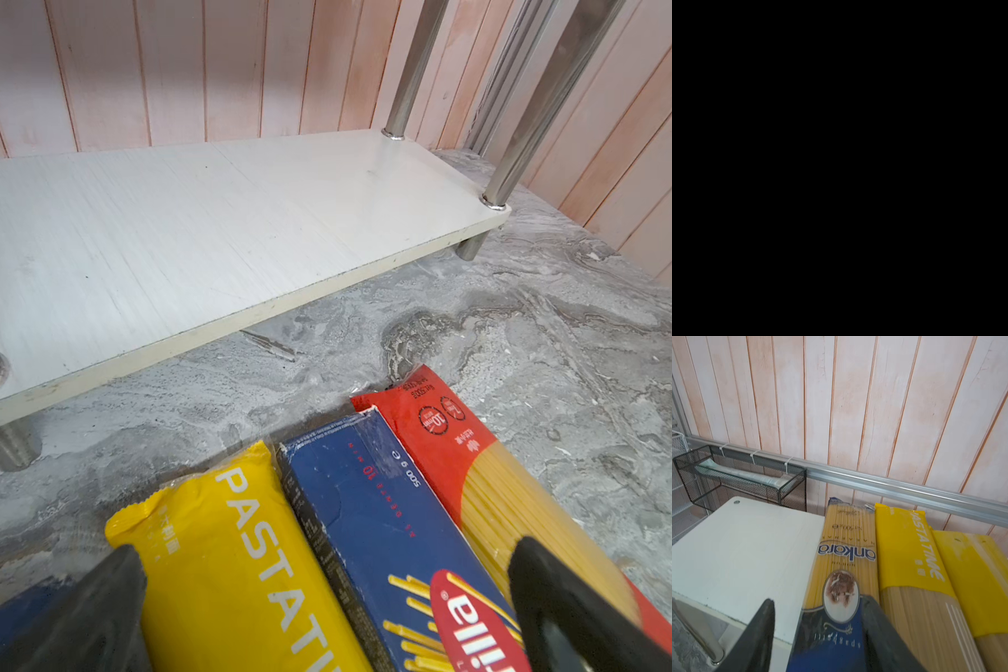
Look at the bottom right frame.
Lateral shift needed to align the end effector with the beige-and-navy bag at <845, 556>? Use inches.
Approximately 1.6 in right.

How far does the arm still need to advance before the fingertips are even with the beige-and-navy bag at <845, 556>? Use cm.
The beige-and-navy bag at <845, 556>: 12.3 cm.

